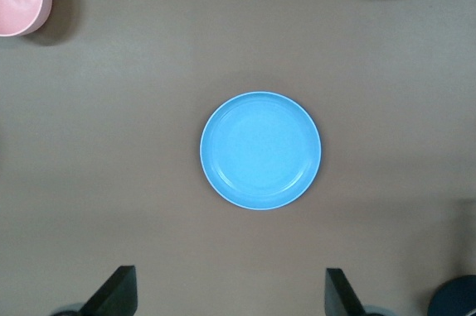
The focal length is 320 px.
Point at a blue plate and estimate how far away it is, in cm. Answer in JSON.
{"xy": [261, 143], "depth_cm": 53.9}
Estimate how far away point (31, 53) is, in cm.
52.7
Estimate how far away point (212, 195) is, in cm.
56.7
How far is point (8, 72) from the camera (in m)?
0.534
